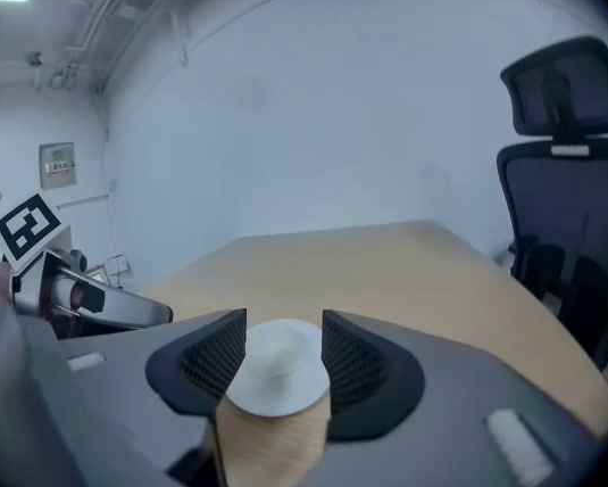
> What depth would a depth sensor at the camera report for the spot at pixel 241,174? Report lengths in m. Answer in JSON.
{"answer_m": 0.834}
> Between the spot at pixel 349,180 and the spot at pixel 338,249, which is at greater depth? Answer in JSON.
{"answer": "spot at pixel 349,180"}
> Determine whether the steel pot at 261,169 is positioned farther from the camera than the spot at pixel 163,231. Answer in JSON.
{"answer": null}
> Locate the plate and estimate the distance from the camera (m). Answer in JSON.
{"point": [278, 373], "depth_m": 0.203}
